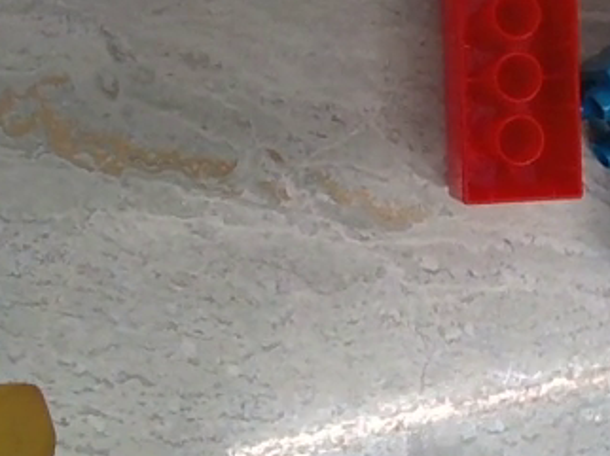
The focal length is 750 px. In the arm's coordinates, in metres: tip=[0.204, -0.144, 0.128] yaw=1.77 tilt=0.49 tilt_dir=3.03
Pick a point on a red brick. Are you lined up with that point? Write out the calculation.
Red brick: at (512, 76)
Where the gripper would land: (352, 277)
Error right in the picture ≈ 0.040 m
Error up in the picture ≈ 0.054 m
Picture right, in the arm's axes = (cos(yaw), sin(yaw)) = (cos(1.77), sin(1.77)) = (-0.198, 0.980)
Picture up, in the arm's axes = (-sin(yaw), cos(yaw)) = (-0.980, -0.198)
Move = error right × picture right + error up × picture up = 0.040 × (-0.198, 0.980) + 0.054 × (-0.980, -0.198) = (-0.061, 0.029) m
Goal = tip + move = (0.204, -0.144) + (-0.061, 0.029) = (0.143, -0.115) m
Distance to move = √((-0.061)² + 0.029²) = 0.068 m
Lined up (within 0.02 m)? 0.068 ≥ 0.02, so no
